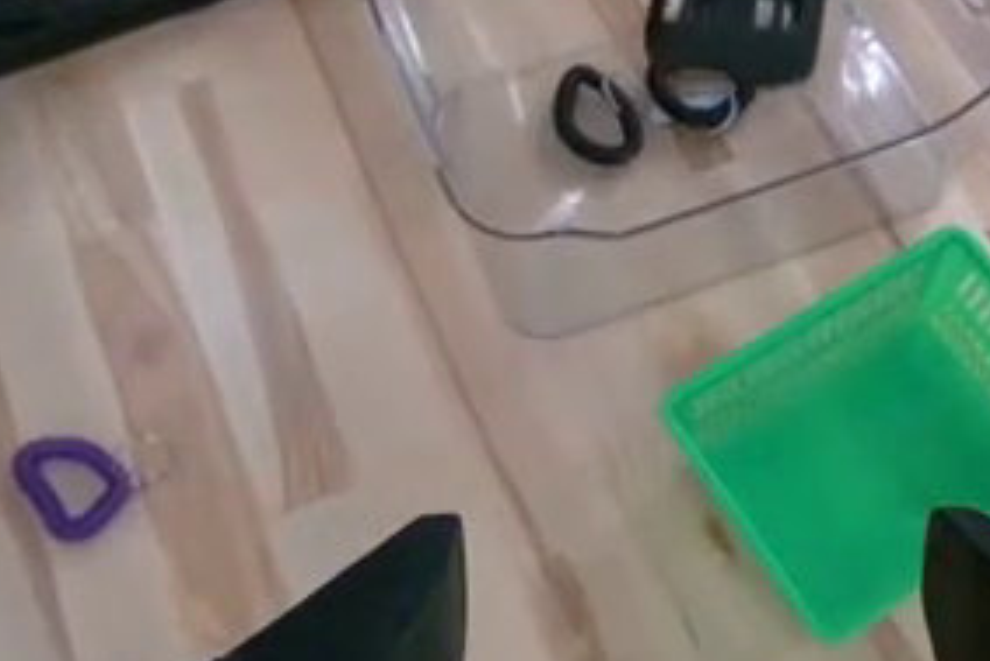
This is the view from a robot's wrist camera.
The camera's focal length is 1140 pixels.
With pixel rows counted downward from the top edge, which has the smaller row number, the purple spring keychain at (75,526) or the dark keychain at (582,82)?
Answer:
the dark keychain
Which of the dark keychain at (582,82) or the purple spring keychain at (75,526) would a right-to-left scan of the image pass over second?
Answer:
the purple spring keychain
In the camera's view, which way would the dark keychain at (582,82) need to slide to line up with the purple spring keychain at (75,526): left or right?
Answer:
left
